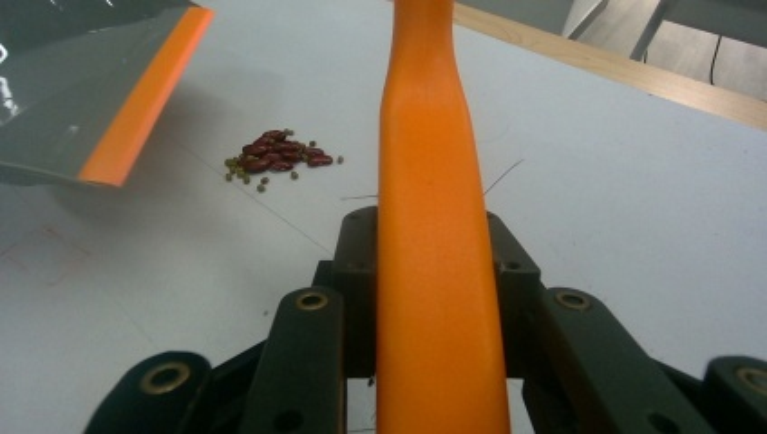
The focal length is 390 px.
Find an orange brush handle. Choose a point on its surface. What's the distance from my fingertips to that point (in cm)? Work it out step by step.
Where the fingertips would meet: pixel (414, 239), depth: about 11.2 cm
Orange brush handle: pixel (440, 373), depth: about 6.6 cm
Ahead = object depth - fingertip depth = 6.6 - 11.2 = -4.6 cm
Right of the fingertips: about 0.1 cm
Down from the fingertips: about 2.0 cm
Total distance = sqrt(ahead^2 + right^2 + down^2) = sqrt((-4.6)^2 + 0.1^2 + 2.0^2) = 5.0 cm
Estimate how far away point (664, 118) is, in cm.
31.7
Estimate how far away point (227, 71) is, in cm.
33.9
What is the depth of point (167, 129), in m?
0.286
